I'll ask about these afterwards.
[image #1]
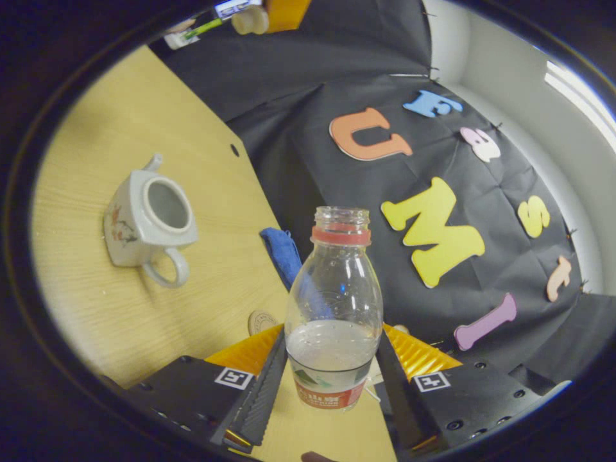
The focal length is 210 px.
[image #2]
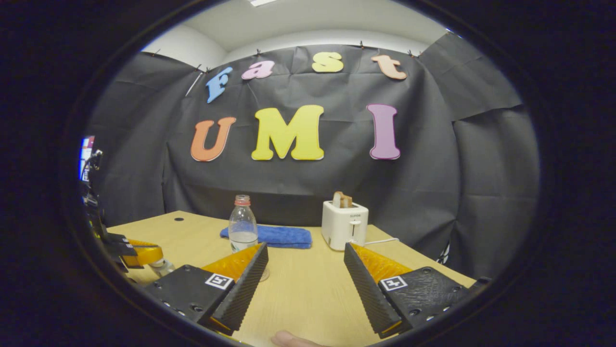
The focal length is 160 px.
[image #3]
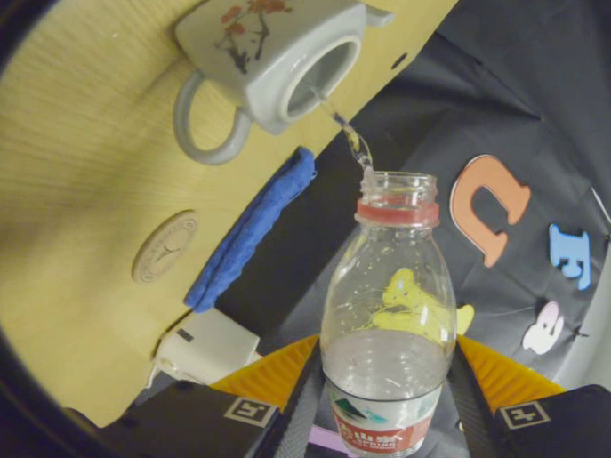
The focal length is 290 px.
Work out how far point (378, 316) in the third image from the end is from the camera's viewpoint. 10.2 centimetres
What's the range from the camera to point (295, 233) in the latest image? 69.2 centimetres
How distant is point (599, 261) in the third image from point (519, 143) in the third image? 89.5 centimetres
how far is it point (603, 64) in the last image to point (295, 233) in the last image 114.6 centimetres
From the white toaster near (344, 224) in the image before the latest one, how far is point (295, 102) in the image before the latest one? 70.0 centimetres
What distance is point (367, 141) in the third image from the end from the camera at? 77.9 centimetres
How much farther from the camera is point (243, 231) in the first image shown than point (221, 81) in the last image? 34.7 centimetres
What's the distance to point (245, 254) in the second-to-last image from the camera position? 11.2 centimetres
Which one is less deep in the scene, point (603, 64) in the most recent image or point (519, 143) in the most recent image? Point (603, 64) in the most recent image
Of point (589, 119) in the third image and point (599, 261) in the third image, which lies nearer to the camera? Point (589, 119) in the third image
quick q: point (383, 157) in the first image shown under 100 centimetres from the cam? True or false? True
